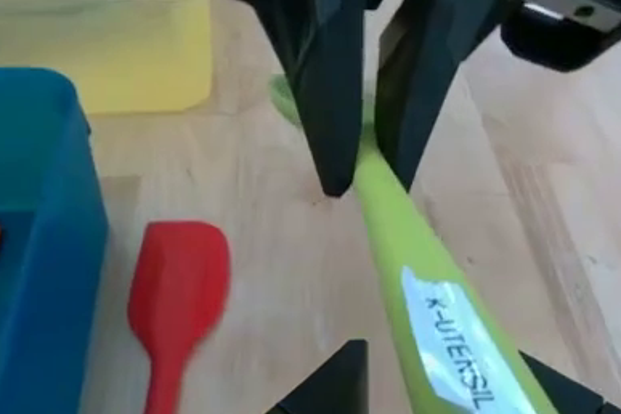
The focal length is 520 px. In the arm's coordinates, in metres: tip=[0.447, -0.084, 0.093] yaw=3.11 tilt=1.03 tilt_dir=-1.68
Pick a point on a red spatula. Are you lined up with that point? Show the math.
Red spatula: at (177, 299)
Spot straight below the gripper: (416, 356)
Error right in the picture ≈ -0.079 m
Error up in the picture ≈ 0.071 m
Picture right, in the arm's axes = (cos(yaw), sin(yaw)) = (cos(3.11), sin(3.11)) = (-1.000, 0.032)
Picture up, in the arm's axes = (-sin(yaw), cos(yaw)) = (-0.032, -1.000)
Move = error right × picture right + error up × picture up = -0.079 × (-1.000, 0.032) + 0.071 × (-0.032, -1.000) = (0.077, -0.074) m
New position = tip + move = (0.447, -0.084) + (0.077, -0.074) = (0.524, -0.158) m
Distance to move = √(0.077² + (-0.074)²) = 0.107 m
Lined up (within 0.02 m)? 0.107 ≥ 0.02, so no
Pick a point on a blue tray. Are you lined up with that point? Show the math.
Blue tray: at (12, 148)
Spot straight below the gripper: (416, 356)
Error right in the picture ≈ -0.151 m
Error up in the picture ≈ 0.116 m
Picture right, in the arm's axes = (cos(yaw), sin(yaw)) = (cos(3.11), sin(3.11)) = (-1.000, 0.032)
Picture up, in the arm's axes = (-sin(yaw), cos(yaw)) = (-0.032, -1.000)
Move = error right × picture right + error up × picture up = -0.151 × (-1.000, 0.032) + 0.116 × (-0.032, -1.000) = (0.147, -0.121) m
New position = tip + move = (0.447, -0.084) + (0.147, -0.121) = (0.594, -0.205) m
Distance to move = √(0.147² + (-0.121)²) = 0.190 m
Lined up (within 0.02 m)? 0.190 ≥ 0.02, so no
